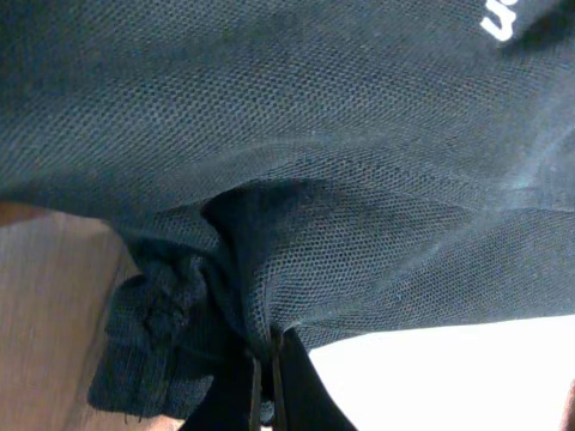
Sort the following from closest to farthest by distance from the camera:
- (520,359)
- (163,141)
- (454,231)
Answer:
(163,141), (454,231), (520,359)

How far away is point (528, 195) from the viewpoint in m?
0.122

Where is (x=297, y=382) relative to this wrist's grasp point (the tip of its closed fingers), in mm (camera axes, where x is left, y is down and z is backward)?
(-8, -5, 26)

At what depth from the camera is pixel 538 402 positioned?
5.60 inches

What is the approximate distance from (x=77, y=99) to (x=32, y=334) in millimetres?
56

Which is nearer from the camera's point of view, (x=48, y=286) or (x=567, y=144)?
(x=48, y=286)

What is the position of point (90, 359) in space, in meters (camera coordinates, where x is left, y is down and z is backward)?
(0.048, 0.035, -0.092)

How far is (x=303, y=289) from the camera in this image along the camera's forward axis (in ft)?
0.305

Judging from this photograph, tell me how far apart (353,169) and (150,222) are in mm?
51

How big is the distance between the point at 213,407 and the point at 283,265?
37 millimetres

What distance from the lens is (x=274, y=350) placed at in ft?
0.290

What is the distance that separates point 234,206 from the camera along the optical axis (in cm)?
9.8

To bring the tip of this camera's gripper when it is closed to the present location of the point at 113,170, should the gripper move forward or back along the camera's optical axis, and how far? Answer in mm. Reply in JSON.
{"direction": "back", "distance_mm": 20}

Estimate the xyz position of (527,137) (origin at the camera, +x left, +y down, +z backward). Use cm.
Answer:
(-6.5, -2.1, -10.8)

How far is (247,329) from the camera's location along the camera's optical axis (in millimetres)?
90

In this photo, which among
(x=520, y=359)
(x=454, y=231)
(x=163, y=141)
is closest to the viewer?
(x=163, y=141)

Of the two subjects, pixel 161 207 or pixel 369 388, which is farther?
pixel 369 388

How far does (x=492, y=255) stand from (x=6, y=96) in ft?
0.424

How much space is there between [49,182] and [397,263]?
0.279ft

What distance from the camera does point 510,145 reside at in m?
0.107

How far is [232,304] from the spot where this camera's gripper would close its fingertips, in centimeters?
1.4

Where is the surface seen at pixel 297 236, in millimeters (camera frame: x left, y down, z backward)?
(-2, 5, -92)

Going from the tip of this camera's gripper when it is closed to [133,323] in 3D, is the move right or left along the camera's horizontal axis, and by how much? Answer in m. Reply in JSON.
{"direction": "left", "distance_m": 0.031}

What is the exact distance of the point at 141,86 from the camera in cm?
7.1

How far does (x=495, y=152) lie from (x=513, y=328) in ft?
0.214

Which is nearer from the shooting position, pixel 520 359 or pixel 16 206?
pixel 16 206

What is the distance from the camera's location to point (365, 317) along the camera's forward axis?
111 mm
